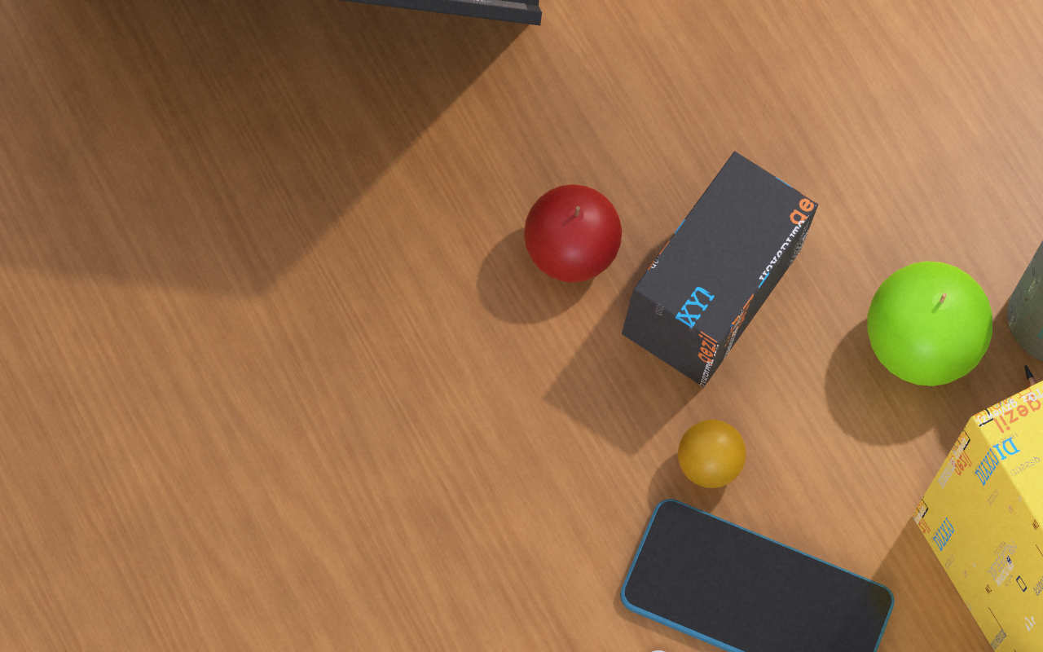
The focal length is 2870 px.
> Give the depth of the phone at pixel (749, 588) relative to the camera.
178 cm
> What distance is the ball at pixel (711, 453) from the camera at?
178 cm
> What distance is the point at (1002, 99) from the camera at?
194 cm
